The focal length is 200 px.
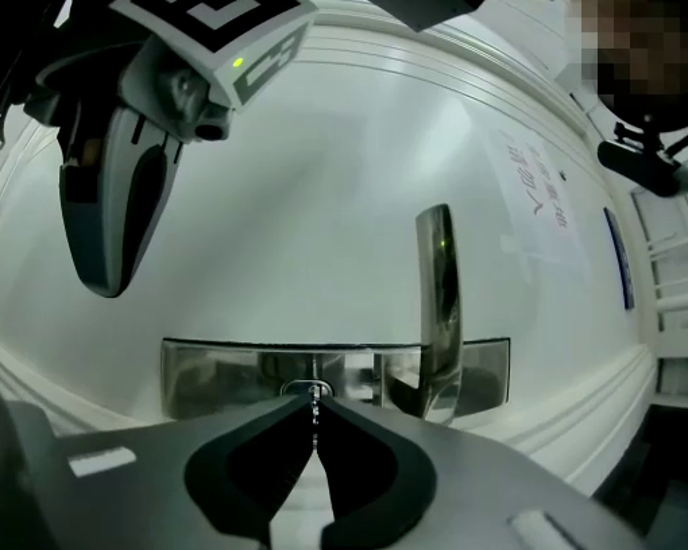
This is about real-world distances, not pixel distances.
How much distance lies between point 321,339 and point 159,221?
0.19 meters

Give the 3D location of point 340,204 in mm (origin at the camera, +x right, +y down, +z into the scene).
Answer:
(-3, -63, 179)

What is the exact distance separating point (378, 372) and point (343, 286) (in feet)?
0.24

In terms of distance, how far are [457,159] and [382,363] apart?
0.817 feet

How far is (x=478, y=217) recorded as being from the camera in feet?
0.67

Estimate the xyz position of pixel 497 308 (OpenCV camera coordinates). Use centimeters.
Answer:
(15.7, 3.0, 18.2)

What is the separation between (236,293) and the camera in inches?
5.84

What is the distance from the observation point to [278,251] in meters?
0.16

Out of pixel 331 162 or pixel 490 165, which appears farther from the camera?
pixel 490 165

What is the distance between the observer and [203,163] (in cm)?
16.8

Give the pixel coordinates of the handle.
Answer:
[436,306]

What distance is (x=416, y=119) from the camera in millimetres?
229

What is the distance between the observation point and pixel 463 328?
17.0 centimetres

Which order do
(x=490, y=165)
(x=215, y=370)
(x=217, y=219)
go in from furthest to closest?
(x=490, y=165) > (x=217, y=219) > (x=215, y=370)

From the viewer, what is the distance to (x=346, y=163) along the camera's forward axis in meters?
0.19

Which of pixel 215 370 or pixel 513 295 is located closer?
pixel 215 370

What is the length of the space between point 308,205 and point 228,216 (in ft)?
0.23

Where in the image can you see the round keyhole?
(308,391)

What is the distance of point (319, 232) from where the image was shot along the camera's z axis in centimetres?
17.0
